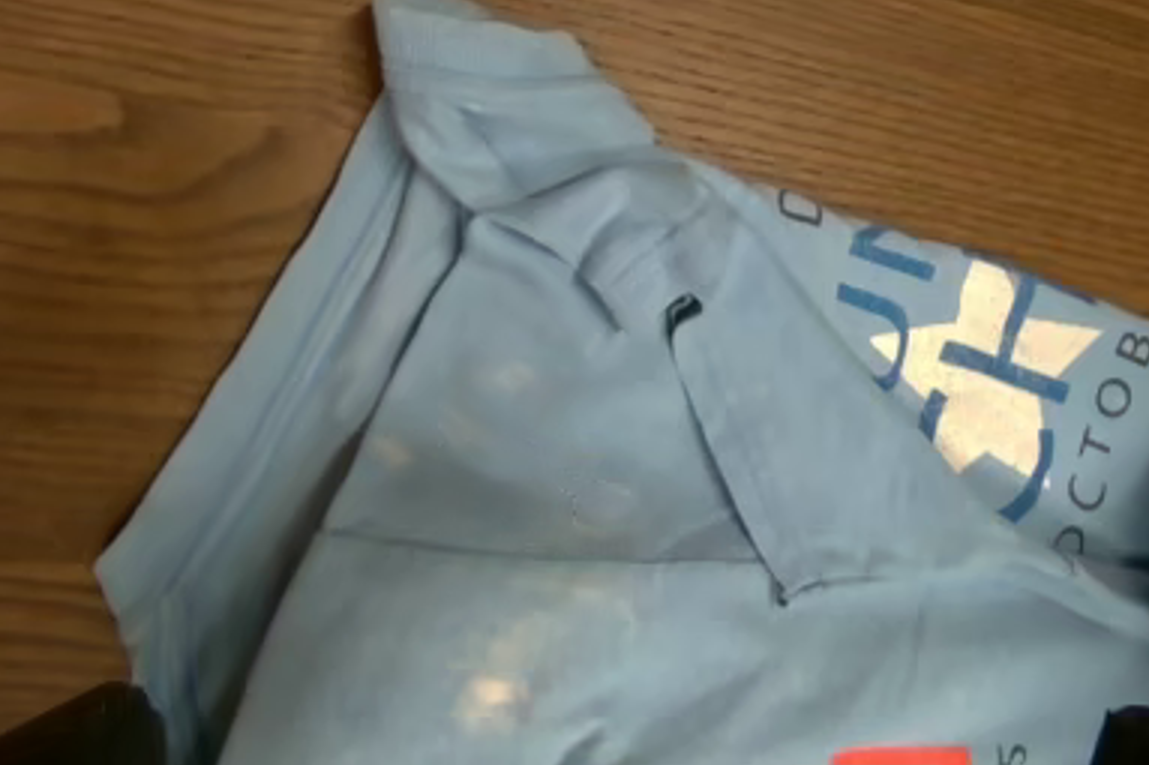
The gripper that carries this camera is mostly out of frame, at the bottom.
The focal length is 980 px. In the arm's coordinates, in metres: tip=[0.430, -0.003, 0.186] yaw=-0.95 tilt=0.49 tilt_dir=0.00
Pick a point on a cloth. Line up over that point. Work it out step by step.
Cloth: at (640, 514)
Where the gripper would land: (433, 480)
Error right in the picture ≈ 0.060 m
Error up in the picture ≈ -0.012 m
Picture right, in the arm's axes = (cos(yaw), sin(yaw)) = (cos(-0.95), sin(-0.95)) = (0.582, -0.813)
Picture up, in the arm's axes = (-sin(yaw), cos(yaw)) = (0.813, 0.582)
Move = error right · picture right + error up · picture up = 0.060 · (0.582, -0.813) + (-0.012) · (0.813, 0.582) = (0.025, -0.056) m
Target = tip + move = (0.430, -0.003) + (0.025, -0.056) = (0.455, -0.059) m
Length of the move = √(0.025² + (-0.056)²) = 0.061 m
Lined up before moving (within 0.02 m)? 0.061 ≥ 0.02, so no
